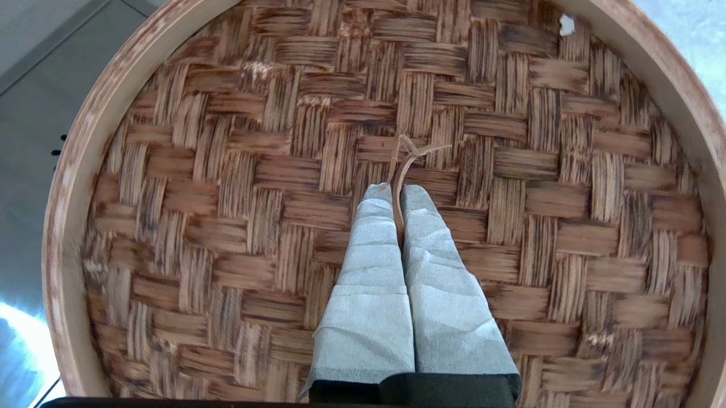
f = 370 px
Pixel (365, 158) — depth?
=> Approximately 0.168 m.
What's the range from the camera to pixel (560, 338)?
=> Approximately 0.152 m.
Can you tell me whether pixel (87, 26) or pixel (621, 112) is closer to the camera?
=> Pixel (621, 112).
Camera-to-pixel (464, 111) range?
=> Approximately 0.167 m.
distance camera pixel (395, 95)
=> Approximately 0.169 m.
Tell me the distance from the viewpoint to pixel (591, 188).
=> Approximately 0.159 m.
